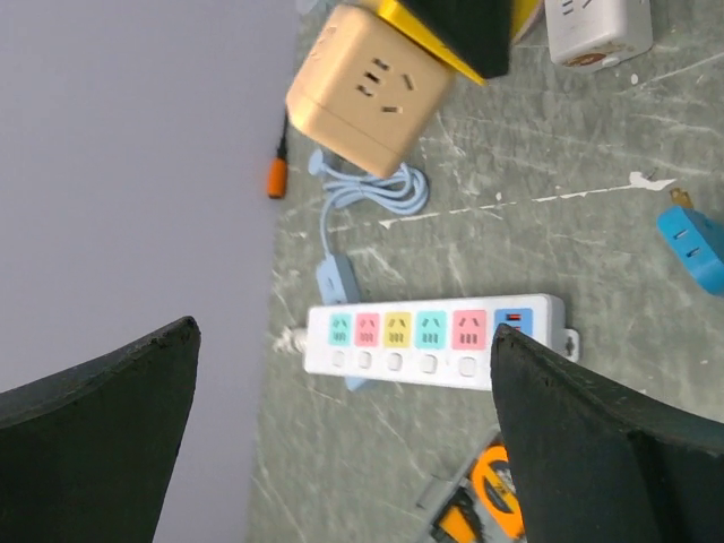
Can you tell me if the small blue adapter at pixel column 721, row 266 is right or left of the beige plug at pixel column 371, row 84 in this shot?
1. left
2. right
2
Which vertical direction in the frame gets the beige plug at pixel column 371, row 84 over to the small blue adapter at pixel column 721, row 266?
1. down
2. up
1
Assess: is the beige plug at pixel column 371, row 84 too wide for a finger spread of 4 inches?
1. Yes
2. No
2
